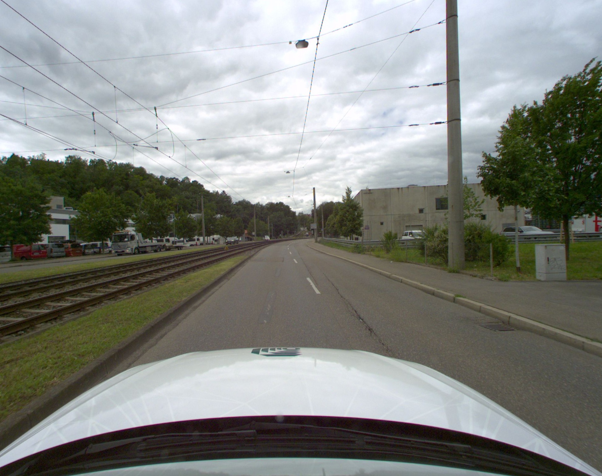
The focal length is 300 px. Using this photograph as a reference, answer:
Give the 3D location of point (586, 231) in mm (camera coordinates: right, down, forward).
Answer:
(28612, -649, 33253)

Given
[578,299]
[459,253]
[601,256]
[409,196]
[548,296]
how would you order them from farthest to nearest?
[409,196] > [601,256] > [459,253] > [548,296] > [578,299]

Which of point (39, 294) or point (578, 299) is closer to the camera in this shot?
point (578, 299)

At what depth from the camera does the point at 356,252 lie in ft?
80.9

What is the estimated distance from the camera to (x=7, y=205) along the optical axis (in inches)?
930

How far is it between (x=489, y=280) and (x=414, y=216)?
34.6 meters

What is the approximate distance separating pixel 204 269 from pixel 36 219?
910 inches

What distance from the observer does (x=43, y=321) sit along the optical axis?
514 centimetres

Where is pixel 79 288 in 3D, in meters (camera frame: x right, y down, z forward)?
(-6.74, 1.51, 8.42)

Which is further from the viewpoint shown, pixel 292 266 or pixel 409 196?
pixel 409 196

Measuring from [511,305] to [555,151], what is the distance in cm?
1155

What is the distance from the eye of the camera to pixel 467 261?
15154 mm

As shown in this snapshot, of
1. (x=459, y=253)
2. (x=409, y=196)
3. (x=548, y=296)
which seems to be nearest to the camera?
(x=548, y=296)

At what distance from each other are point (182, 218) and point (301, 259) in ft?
145

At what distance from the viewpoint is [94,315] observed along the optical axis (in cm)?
519

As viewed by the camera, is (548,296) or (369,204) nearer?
(548,296)

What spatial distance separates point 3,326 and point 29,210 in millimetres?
27710

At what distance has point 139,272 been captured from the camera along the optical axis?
1334cm

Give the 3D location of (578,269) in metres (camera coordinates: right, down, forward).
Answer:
(9.46, 1.07, 11.30)

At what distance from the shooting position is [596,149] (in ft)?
45.2

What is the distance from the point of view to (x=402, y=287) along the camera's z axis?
361 inches

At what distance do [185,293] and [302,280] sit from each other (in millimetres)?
4318

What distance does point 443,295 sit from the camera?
784 cm
